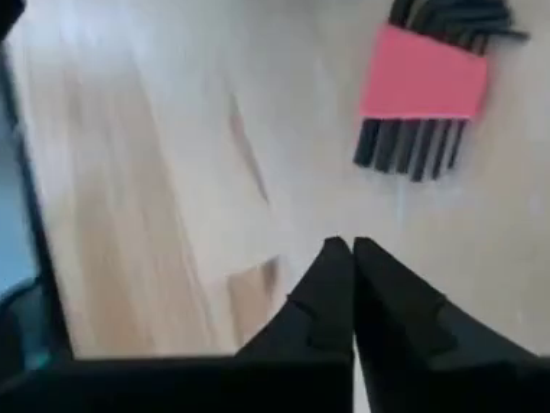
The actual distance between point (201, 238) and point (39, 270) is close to 0.12 meters.
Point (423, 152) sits 0.14 meters from the camera.
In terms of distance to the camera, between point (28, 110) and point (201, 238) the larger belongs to point (28, 110).
